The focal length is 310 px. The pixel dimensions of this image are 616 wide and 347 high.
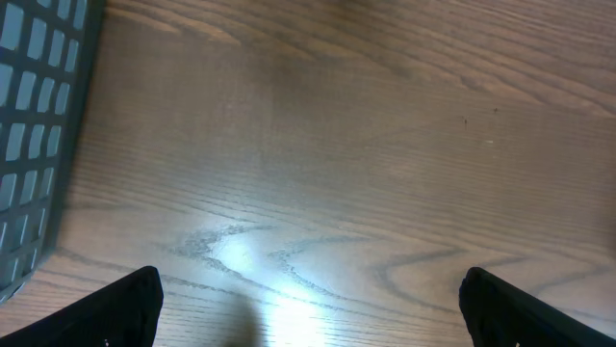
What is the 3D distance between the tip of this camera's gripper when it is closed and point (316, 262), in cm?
25.7

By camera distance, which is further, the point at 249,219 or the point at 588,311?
the point at 588,311

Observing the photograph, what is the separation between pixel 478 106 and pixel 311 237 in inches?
9.33

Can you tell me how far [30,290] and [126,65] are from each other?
9.79 inches

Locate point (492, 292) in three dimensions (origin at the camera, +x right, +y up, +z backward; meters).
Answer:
(0.046, -0.030, -0.079)

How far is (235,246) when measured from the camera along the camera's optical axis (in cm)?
33.3

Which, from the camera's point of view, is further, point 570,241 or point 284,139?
point 570,241

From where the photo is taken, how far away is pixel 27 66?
0.21 m

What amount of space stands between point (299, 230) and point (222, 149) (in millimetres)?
118

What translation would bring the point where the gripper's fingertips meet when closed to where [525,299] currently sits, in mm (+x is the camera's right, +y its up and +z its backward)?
(50, 5, 24)

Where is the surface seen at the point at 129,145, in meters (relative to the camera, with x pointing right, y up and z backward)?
(-0.183, 0.029, -0.313)

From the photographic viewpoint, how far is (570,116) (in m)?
0.36

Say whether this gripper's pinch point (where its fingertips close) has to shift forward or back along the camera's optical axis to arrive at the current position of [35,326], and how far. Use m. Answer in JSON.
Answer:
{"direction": "back", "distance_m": 0.035}

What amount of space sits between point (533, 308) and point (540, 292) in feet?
1.32

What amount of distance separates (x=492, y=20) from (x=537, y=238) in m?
0.26

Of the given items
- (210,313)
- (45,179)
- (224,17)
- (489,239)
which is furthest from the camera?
(489,239)

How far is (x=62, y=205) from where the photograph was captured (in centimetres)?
30.7

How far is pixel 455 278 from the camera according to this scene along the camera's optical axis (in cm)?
36.3

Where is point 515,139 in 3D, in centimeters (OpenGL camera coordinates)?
(23.5, 4.0, -35.6)

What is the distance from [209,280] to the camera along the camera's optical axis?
0.33 metres

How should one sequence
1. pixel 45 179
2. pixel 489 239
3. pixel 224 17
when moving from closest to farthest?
pixel 45 179, pixel 224 17, pixel 489 239

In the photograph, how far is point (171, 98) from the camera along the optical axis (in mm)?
313

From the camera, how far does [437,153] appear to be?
1.141 ft

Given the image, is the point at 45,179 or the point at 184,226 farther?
the point at 184,226

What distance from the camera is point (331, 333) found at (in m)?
0.35

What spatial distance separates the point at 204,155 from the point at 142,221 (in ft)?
0.30

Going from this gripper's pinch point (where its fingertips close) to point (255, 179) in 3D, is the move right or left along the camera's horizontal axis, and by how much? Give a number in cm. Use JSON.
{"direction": "left", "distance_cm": 5.7}
